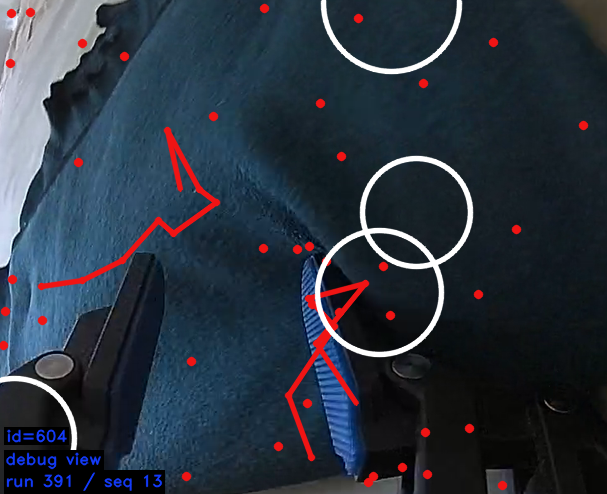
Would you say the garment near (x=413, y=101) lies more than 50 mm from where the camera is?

Yes

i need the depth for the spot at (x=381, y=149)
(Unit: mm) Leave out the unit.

116

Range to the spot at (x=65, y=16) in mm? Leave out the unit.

532

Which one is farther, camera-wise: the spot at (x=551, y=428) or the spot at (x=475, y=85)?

spot at (x=475, y=85)

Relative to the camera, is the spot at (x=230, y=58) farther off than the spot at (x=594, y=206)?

Yes

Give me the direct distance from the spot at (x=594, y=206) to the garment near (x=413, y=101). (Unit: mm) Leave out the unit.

48

